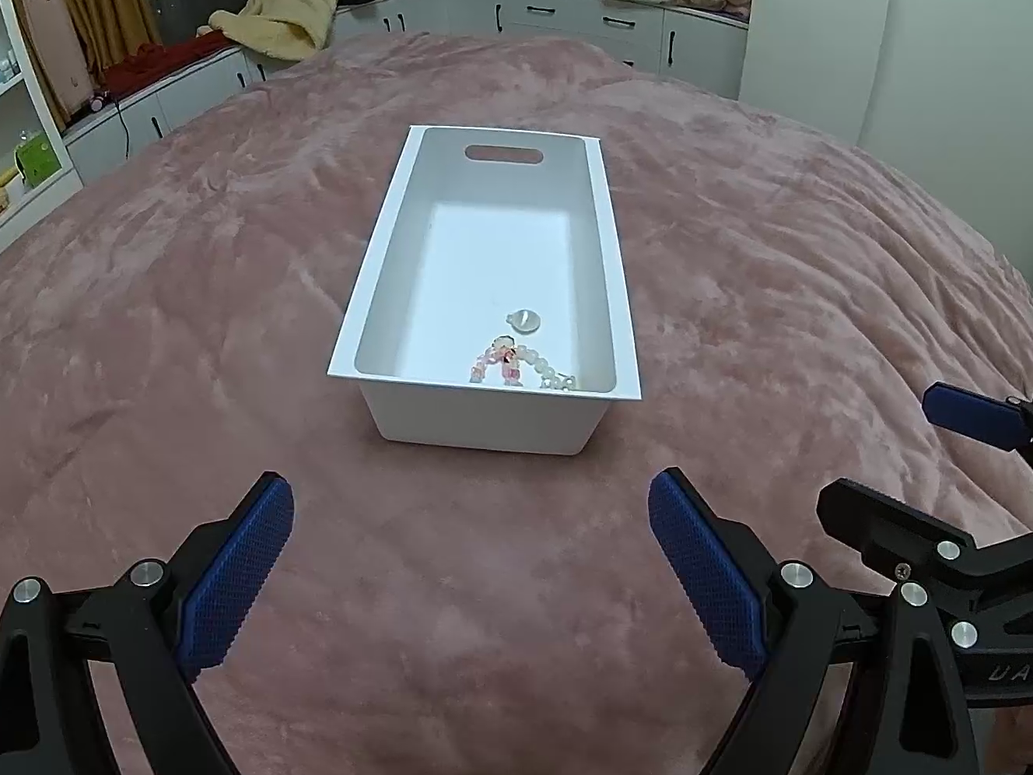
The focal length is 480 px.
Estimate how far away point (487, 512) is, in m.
0.32
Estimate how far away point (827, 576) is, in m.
0.23
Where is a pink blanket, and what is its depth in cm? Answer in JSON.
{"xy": [468, 632], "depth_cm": 26.3}
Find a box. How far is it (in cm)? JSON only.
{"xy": [494, 222], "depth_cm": 49.6}
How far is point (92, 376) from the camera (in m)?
0.38
